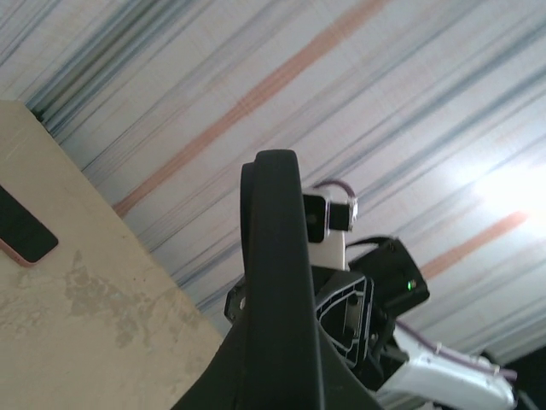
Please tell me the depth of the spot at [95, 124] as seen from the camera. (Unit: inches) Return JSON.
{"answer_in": 28.2}

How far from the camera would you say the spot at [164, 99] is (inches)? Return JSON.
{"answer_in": 27.2}

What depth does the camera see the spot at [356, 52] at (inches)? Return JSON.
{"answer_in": 25.3}

